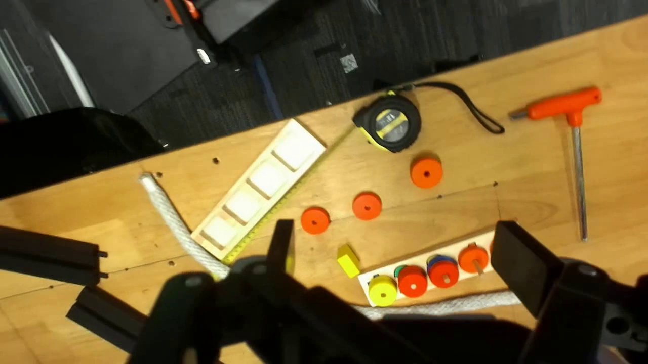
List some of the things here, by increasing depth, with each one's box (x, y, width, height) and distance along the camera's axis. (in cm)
- orange T-handle hex key: [510, 87, 92, 154]; 40.0 cm
- black tape measure: [353, 82, 152, 71]; 40.6 cm
- black plastic part: [353, 95, 69, 58]; 40.8 cm
- orange disc: [411, 158, 32, 31]; 45.3 cm
- wooden peg board: [191, 119, 135, 140]; 45.7 cm
- orange disc: [458, 245, 31, 29]; 47.0 cm
- orange disc: [352, 192, 30, 28]; 47.1 cm
- orange disc: [428, 261, 31, 27]; 47.7 cm
- orange disc: [397, 266, 30, 32]; 48.5 cm
- yellow block: [337, 244, 22, 34]; 48.5 cm
- orange disc: [301, 207, 29, 28]; 48.6 cm
- white rope: [139, 173, 381, 147]; 49.5 cm
- yellow disc: [369, 276, 28, 31]; 50.0 cm
- black plastic part: [0, 226, 107, 60]; 53.5 cm
- black plastic part: [66, 287, 80, 66]; 56.2 cm

